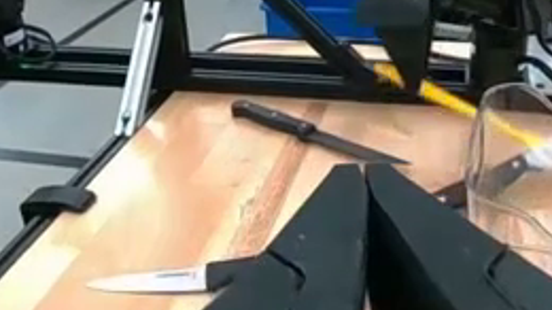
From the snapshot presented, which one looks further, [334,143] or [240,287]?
[334,143]

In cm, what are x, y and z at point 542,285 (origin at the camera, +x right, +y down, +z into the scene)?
(2.6, 1.2, 6.6)

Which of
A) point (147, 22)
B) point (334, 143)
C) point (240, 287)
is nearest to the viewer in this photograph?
point (240, 287)

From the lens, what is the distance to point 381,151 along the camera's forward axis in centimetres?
65.4

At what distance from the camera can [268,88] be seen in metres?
0.774

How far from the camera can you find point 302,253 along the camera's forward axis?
0.074m

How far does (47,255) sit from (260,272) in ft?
1.708

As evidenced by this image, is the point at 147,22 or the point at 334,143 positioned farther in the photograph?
the point at 147,22

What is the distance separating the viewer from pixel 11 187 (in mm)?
2351

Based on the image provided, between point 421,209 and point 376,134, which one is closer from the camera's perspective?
point 421,209

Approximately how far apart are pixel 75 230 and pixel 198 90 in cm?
27.2

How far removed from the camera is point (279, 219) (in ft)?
1.892

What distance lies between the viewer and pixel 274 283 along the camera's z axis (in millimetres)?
67

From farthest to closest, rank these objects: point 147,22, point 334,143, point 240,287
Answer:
point 147,22
point 334,143
point 240,287

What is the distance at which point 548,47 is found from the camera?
0.694 m

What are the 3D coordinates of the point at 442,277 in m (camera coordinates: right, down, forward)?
(0.017, 0.012, 0.068)

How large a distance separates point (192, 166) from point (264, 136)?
0.084 m

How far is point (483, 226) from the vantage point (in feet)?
1.783

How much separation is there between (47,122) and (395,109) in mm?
2305

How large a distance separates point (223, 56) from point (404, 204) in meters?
0.769

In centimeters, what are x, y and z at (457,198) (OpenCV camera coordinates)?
(15.4, 3.6, 57.8)

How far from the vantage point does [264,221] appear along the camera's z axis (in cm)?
57.5

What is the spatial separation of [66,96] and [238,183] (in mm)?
2549
